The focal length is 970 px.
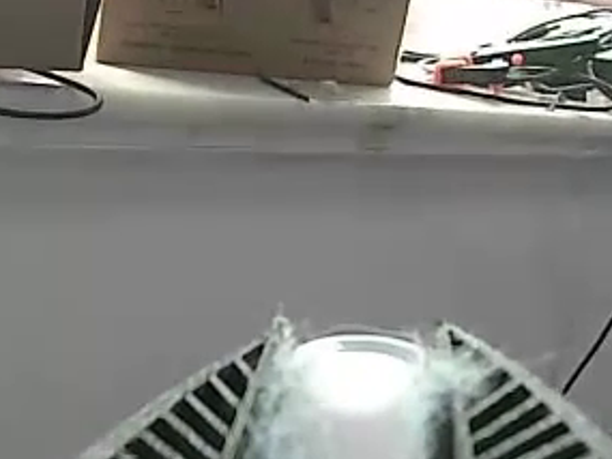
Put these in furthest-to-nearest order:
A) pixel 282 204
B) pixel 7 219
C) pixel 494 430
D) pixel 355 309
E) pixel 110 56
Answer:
pixel 355 309, pixel 282 204, pixel 110 56, pixel 7 219, pixel 494 430

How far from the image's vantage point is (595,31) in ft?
2.432

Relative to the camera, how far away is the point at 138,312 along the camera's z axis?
50.8cm

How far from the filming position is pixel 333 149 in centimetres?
54.2

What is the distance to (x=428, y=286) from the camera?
631 millimetres

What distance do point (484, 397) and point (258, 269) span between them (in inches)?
17.15

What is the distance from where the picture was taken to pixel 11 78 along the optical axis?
424mm

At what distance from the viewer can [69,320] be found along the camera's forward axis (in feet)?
1.593

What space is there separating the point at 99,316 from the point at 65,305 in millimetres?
20

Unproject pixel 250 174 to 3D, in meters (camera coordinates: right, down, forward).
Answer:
(-0.030, -0.030, 0.524)

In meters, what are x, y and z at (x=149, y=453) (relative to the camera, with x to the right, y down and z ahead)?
(-0.018, 0.025, 0.111)

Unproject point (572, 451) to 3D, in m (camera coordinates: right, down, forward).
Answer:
(0.028, 0.024, 0.104)

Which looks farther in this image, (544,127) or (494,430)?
(544,127)

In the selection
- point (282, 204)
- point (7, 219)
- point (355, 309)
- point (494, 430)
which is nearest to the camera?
point (494, 430)

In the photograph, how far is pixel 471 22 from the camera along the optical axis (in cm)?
105.7

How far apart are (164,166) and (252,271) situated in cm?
8.9

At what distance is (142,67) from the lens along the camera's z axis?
1.674 ft

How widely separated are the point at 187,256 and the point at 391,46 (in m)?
0.181

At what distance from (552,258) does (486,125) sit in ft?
0.460

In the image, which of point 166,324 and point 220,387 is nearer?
point 220,387

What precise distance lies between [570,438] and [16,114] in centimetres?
36.9

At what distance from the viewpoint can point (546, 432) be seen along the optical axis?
0.353ft

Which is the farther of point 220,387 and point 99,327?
point 99,327
